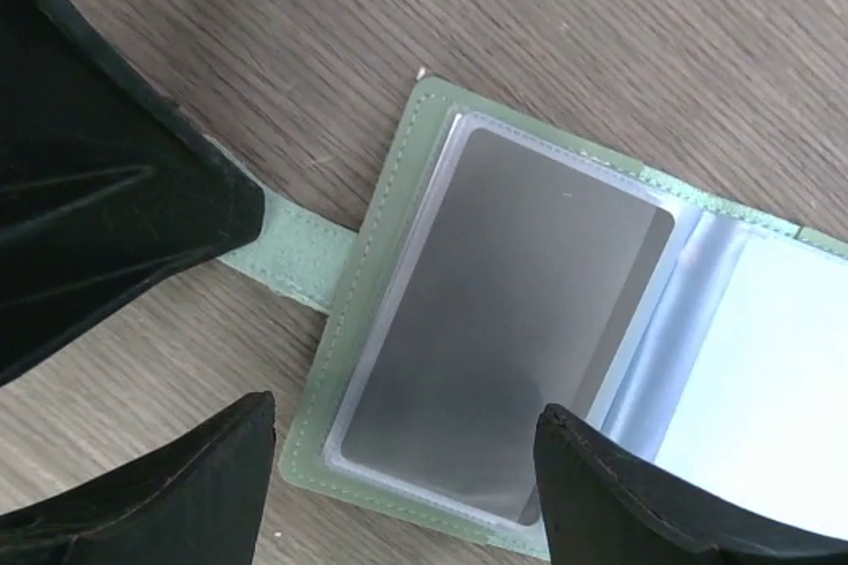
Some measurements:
Operator: How long is a straight line from the fingertips to the card holder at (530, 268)?
(1) 49 mm
(2) 230 mm
(3) 106 mm
(4) 498 mm
Robot: 1
